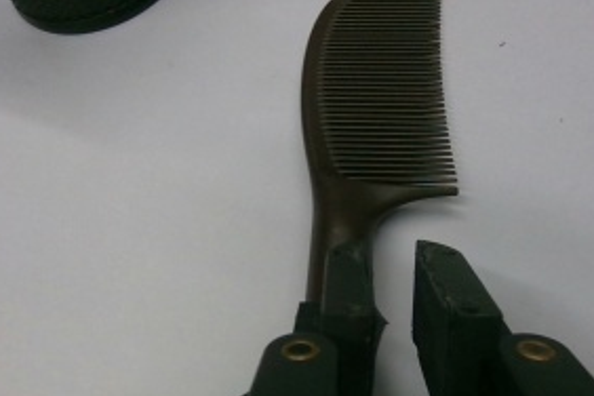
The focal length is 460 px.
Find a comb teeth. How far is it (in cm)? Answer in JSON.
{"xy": [380, 97], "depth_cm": 16.4}
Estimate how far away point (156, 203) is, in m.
0.16
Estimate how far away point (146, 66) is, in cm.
18.9
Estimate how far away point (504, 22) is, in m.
0.18
